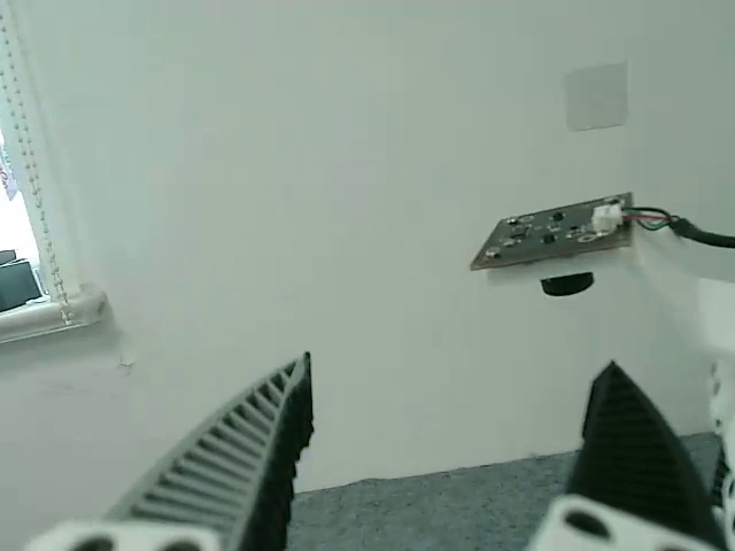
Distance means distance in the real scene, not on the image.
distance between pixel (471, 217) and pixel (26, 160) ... 48 centimeters.
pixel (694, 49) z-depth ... 49 centimeters.
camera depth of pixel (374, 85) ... 52 centimeters.
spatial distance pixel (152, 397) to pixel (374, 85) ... 42 centimeters.
